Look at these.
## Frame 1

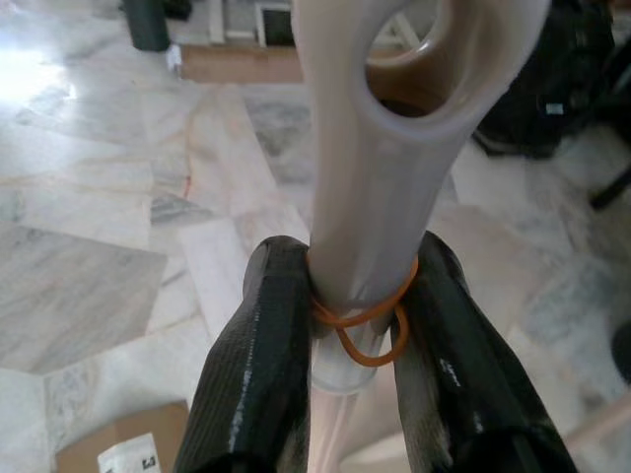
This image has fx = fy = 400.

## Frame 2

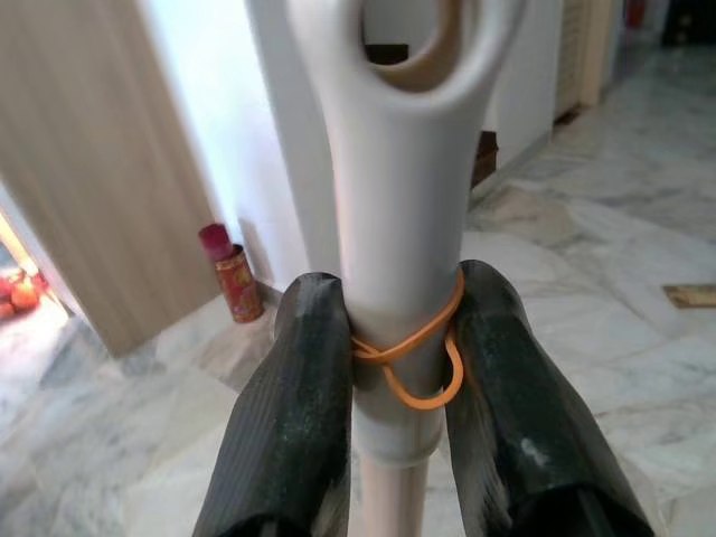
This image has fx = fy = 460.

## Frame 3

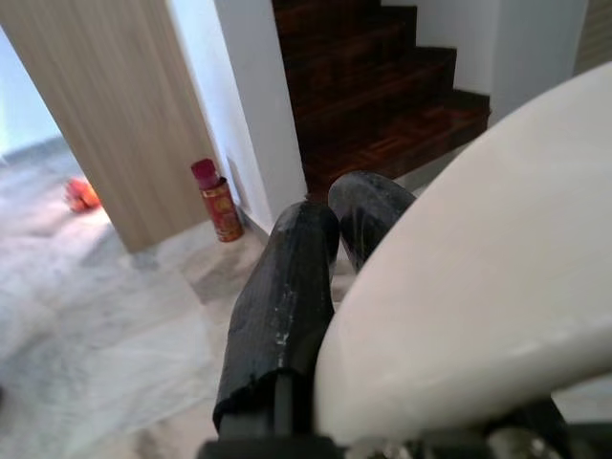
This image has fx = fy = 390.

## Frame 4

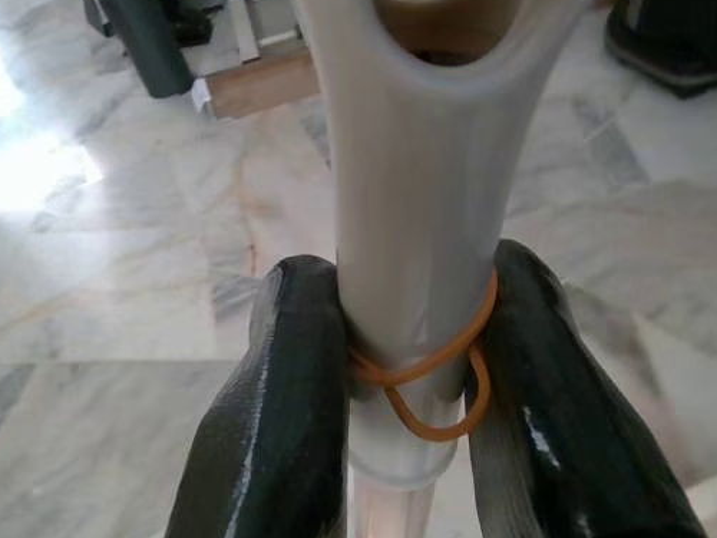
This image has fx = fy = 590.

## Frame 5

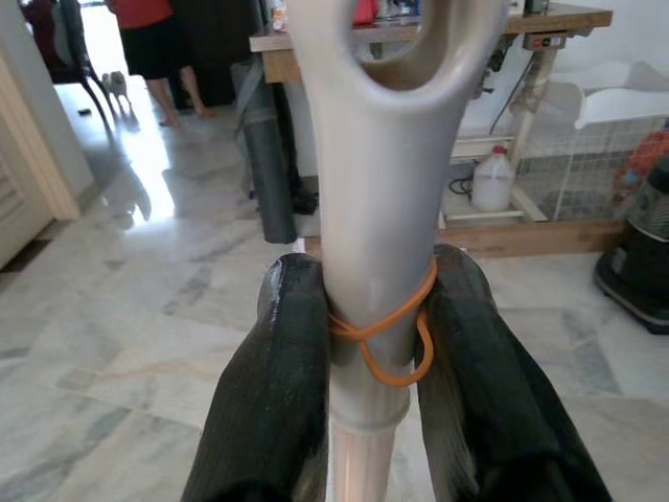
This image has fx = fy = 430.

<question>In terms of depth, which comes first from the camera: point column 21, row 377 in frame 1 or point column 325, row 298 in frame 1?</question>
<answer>point column 325, row 298 in frame 1</answer>
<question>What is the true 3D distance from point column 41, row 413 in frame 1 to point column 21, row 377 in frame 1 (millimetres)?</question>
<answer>roughly 84 mm</answer>
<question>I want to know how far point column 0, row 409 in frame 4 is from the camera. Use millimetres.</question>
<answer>roughly 955 mm</answer>
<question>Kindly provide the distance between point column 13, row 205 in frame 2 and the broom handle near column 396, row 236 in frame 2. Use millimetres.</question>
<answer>roughly 1205 mm</answer>
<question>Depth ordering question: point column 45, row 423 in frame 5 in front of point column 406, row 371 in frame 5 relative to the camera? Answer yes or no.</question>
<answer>no</answer>
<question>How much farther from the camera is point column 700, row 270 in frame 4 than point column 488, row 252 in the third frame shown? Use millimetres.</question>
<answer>856 mm</answer>
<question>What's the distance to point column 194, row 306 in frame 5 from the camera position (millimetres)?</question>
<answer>roughly 1252 mm</answer>
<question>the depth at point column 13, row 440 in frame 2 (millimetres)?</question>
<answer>roughly 1065 mm</answer>
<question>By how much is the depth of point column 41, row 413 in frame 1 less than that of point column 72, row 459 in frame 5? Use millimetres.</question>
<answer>190 mm</answer>
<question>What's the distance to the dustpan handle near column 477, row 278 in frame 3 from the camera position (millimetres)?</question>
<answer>roughly 70 mm</answer>
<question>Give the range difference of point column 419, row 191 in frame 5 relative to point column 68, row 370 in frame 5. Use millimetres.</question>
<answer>roughly -1015 mm</answer>
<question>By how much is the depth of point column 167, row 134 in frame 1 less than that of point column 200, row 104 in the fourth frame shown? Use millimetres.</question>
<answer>181 mm</answer>
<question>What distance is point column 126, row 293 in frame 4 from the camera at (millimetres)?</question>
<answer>roughly 1057 mm</answer>
